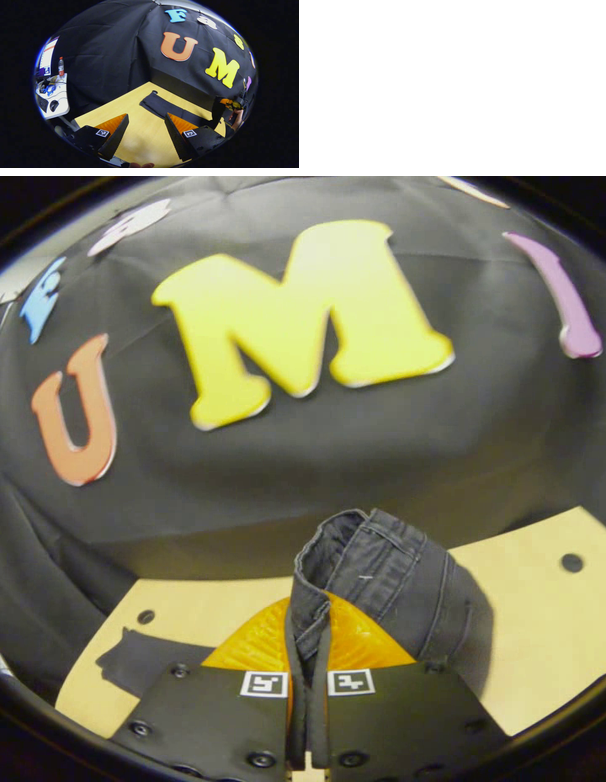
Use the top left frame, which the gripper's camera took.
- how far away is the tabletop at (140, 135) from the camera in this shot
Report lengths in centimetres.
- 28.0 cm
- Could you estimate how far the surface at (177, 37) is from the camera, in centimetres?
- 48.6 cm
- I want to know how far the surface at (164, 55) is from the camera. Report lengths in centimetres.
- 59.9 cm
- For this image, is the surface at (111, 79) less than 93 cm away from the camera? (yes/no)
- Yes
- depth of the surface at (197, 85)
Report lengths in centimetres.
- 54.1 cm
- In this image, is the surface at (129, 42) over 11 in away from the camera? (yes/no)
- Yes
